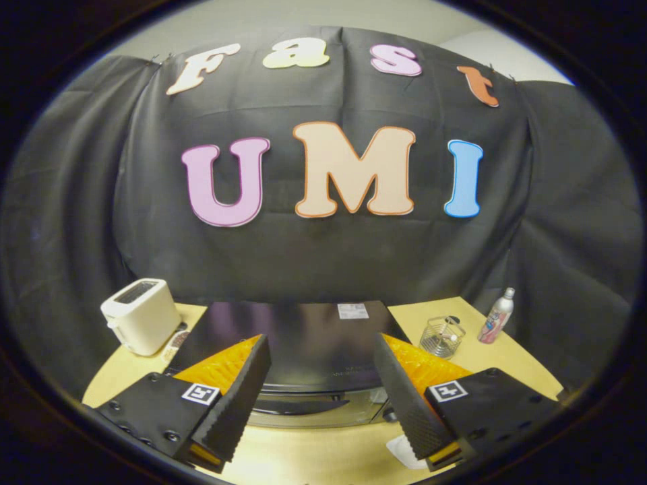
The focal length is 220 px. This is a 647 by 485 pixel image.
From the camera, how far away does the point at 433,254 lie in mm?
661

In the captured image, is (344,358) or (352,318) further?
(352,318)

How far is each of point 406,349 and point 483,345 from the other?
55.3cm

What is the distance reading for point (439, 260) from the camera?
66.9cm

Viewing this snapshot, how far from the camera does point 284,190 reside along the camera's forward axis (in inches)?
23.11

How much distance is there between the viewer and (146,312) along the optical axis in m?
0.378

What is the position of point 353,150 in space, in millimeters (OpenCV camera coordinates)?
(80, -288, 549)

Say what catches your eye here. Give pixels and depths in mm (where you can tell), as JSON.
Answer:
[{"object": "door handle", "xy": [301, 405]}, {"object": "counter", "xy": [308, 458]}, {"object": "toaster oven", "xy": [308, 350], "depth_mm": 253}]

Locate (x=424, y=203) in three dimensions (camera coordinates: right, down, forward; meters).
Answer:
(0.304, -0.139, 0.606)

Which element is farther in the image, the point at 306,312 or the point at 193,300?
the point at 193,300

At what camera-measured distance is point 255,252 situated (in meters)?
0.639

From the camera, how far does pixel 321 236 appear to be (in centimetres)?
62.7

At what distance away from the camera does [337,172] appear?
56.6 centimetres

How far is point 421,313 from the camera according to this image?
62.6 cm

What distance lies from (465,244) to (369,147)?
491mm

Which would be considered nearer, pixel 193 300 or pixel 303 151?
pixel 303 151

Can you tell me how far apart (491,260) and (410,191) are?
50.7cm

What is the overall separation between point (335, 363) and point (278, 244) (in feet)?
1.508
